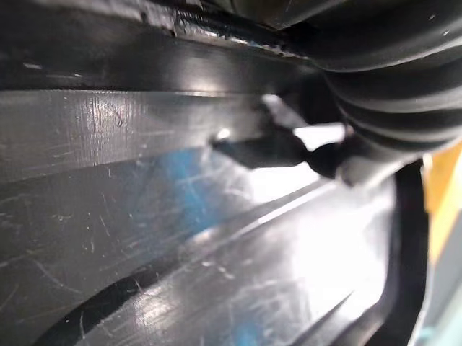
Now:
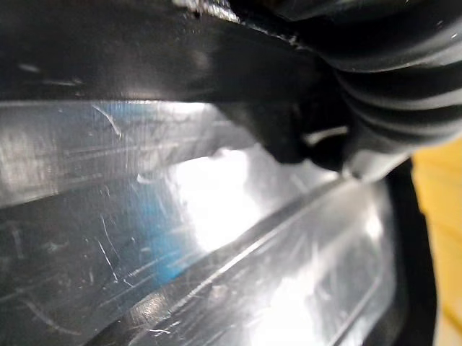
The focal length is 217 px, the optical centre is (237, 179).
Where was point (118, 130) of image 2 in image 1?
moved
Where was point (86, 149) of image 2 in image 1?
moved
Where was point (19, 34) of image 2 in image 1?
on the gripper
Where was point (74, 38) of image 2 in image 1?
on the gripper
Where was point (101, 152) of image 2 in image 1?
moved
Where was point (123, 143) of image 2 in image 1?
moved
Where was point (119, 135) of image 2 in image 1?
moved
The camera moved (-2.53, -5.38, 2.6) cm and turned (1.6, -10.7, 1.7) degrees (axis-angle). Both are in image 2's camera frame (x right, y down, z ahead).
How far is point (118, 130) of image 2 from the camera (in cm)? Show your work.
In image 1: it moved, so can't triangulate
Depth by eye ≈ 6.6 cm
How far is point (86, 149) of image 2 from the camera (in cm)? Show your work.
In image 1: it moved, so can't triangulate
Depth by eye ≈ 6.1 cm
